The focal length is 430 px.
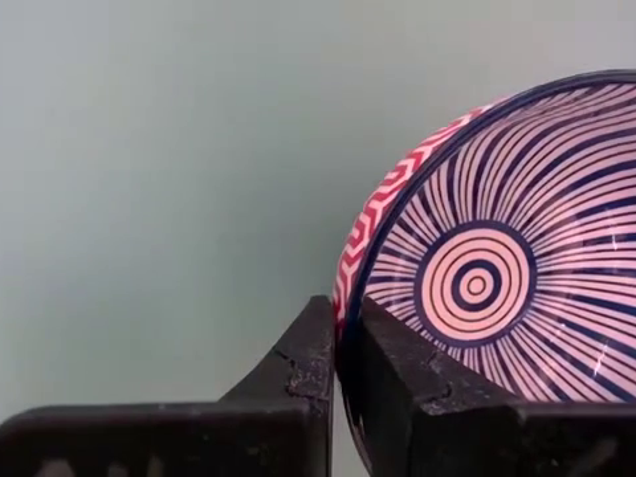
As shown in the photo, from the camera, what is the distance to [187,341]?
0.143 meters

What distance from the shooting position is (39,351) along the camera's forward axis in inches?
5.02

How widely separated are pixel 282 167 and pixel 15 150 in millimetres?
82

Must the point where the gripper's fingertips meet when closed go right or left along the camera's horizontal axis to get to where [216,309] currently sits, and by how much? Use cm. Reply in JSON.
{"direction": "left", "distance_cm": 4.1}

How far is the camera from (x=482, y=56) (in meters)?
0.179

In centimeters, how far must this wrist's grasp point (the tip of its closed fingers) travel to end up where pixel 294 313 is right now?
4.9

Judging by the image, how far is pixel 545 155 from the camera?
12.3 cm

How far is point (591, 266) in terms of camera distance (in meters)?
0.135

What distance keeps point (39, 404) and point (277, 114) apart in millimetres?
121

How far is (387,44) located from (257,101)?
5.6 centimetres

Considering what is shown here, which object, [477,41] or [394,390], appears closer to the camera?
[394,390]

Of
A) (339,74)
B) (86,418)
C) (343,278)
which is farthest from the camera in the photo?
(339,74)

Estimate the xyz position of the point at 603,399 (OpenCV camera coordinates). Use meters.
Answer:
(0.086, 0.049, 0.131)

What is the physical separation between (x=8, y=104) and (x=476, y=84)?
16.8 centimetres

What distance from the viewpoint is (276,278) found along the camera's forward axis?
15.3 centimetres

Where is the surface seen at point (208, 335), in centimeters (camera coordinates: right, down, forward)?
(-3.8, 3.3, 14.6)

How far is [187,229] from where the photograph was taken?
141mm

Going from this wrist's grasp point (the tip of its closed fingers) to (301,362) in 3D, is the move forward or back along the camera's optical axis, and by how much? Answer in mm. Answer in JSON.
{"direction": "back", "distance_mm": 39}

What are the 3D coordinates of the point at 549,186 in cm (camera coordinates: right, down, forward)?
(6.8, -1.5, 12.7)

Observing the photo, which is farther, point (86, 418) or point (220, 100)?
point (220, 100)

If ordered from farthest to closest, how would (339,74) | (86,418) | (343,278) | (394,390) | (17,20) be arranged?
1. (339,74)
2. (17,20)
3. (343,278)
4. (394,390)
5. (86,418)

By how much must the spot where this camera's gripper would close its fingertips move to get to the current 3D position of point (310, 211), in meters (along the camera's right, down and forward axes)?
(-0.009, -0.030, 0.047)

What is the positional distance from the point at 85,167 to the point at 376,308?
9.8 cm

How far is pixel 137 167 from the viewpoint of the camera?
13.5cm

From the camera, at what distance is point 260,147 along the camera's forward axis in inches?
5.85

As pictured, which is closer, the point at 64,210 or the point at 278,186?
the point at 64,210

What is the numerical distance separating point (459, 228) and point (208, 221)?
0.080m
